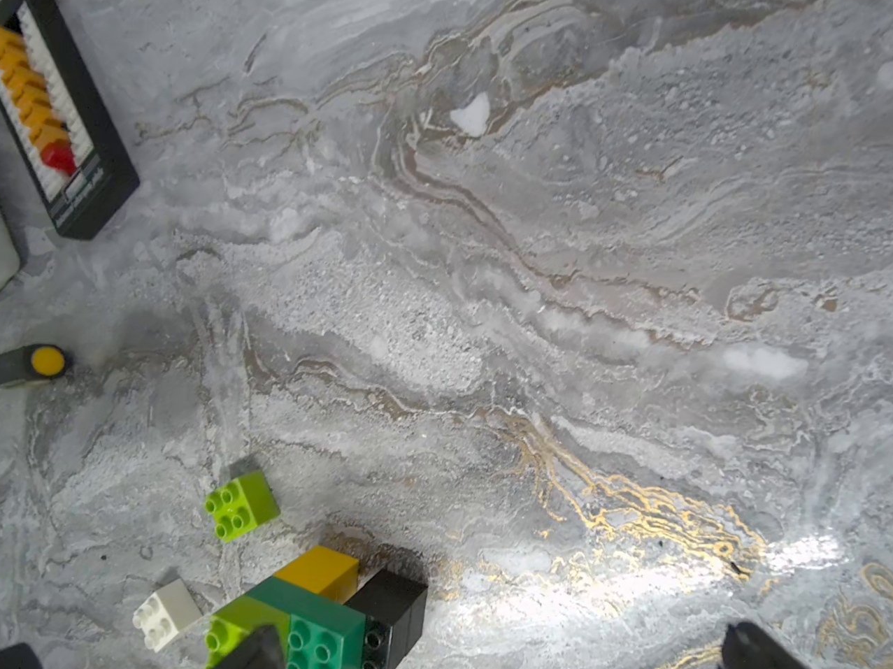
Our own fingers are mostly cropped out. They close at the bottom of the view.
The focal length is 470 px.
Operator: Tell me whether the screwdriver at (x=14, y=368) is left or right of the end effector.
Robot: left
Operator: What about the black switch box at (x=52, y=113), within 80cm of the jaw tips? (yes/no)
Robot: yes
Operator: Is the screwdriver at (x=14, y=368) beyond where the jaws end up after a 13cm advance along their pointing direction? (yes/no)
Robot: yes
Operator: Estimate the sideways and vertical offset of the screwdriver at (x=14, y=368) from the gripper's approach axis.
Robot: left: 35.6cm / down: 5.1cm
